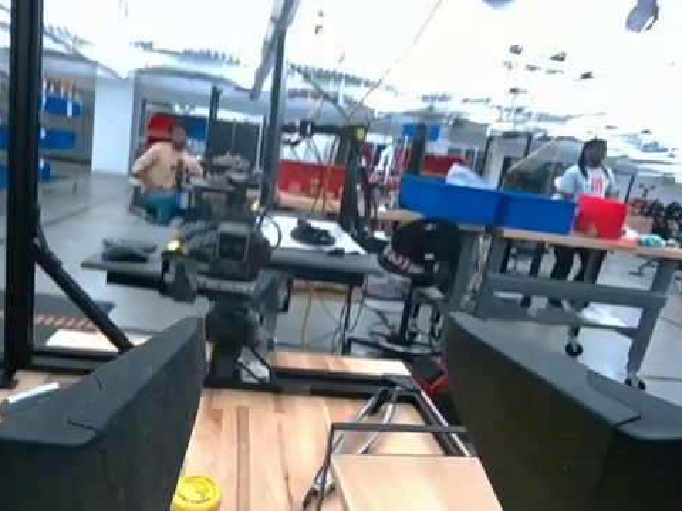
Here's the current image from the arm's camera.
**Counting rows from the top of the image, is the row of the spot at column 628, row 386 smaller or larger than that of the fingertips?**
larger

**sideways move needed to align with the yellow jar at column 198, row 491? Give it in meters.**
0.095 to the left

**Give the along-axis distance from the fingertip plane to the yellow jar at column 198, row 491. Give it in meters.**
0.239

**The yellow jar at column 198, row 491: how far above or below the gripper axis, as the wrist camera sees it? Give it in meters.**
0.309 down

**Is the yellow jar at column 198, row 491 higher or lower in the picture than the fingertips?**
lower

